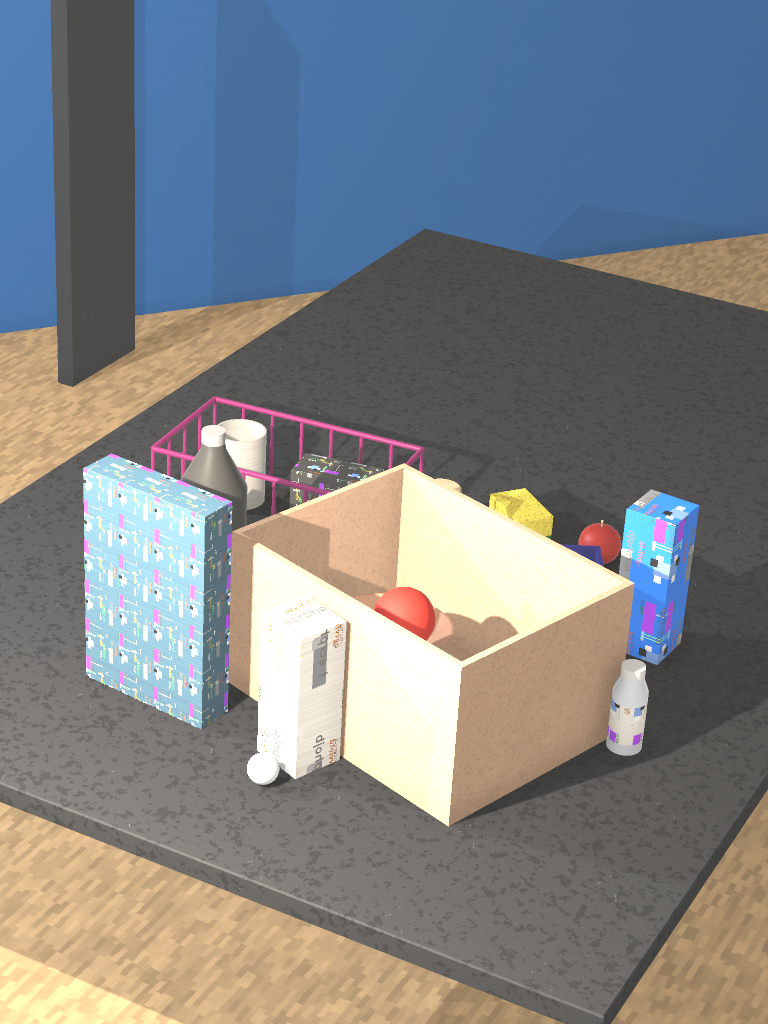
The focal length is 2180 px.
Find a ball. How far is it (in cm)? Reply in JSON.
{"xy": [263, 768], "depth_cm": 258.5}
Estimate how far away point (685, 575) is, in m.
2.877
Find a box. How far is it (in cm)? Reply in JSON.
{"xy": [157, 589], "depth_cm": 265.4}
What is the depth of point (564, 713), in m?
2.639
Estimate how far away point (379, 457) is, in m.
3.380
